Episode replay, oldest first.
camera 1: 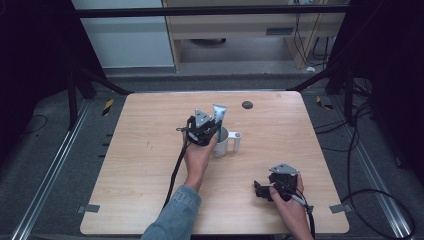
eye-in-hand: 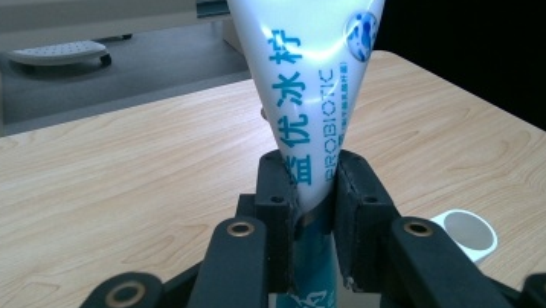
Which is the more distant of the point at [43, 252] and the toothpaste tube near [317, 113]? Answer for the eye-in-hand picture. the point at [43, 252]
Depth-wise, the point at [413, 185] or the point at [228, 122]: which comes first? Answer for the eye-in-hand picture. the point at [413, 185]
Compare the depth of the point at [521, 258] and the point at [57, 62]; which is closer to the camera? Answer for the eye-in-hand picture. the point at [521, 258]
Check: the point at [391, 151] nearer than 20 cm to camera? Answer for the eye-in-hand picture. no
